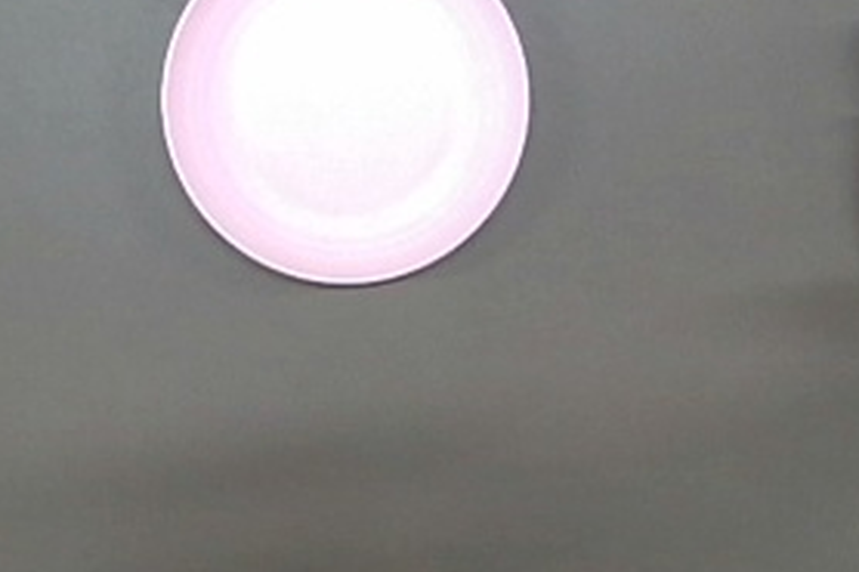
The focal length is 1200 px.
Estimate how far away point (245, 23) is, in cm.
65.2
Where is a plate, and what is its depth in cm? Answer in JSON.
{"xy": [347, 81], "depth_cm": 65.9}
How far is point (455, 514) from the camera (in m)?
0.68
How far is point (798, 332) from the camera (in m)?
0.69
